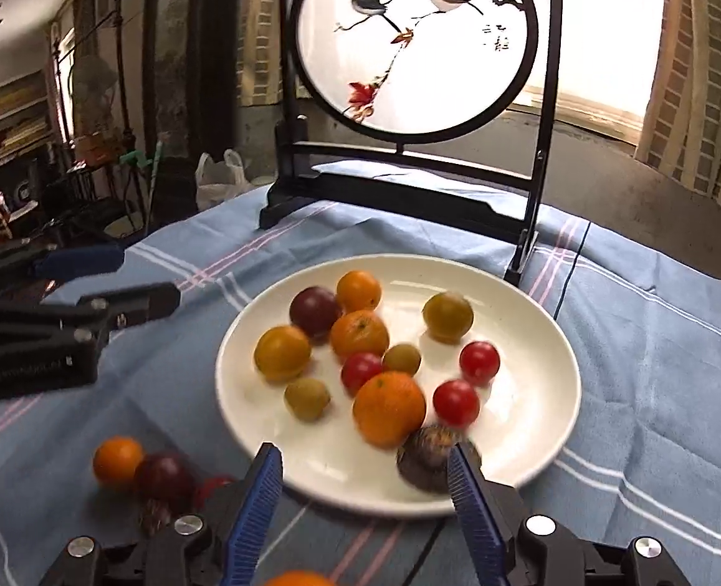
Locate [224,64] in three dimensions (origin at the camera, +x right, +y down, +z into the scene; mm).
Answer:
(-549, -960, 1305)

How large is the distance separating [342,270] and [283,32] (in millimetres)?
350

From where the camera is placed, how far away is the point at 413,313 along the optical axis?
0.336m

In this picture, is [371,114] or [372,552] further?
[371,114]

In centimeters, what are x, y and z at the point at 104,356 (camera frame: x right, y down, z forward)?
(-23.2, 4.8, 28.7)

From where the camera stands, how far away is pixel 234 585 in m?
0.059

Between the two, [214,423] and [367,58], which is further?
[367,58]

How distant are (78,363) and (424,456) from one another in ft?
0.547

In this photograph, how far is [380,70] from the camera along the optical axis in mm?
406

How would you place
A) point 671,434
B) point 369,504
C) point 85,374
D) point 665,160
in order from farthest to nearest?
1. point 665,160
2. point 671,434
3. point 369,504
4. point 85,374

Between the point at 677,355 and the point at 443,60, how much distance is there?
15.82 inches

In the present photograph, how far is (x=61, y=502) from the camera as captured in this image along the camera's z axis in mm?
169

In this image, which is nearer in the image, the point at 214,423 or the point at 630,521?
the point at 630,521

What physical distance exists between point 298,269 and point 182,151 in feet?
4.783

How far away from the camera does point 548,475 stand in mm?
200

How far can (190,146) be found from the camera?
4.812 feet

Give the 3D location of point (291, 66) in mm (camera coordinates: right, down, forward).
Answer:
(-94, -317, 458)

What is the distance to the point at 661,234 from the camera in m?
0.814

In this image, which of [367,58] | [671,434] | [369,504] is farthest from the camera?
[367,58]

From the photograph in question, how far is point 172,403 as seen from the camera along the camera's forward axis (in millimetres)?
253

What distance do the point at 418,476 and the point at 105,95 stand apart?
255.5cm

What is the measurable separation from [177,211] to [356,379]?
1.680 meters

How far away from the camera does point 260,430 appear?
222 mm
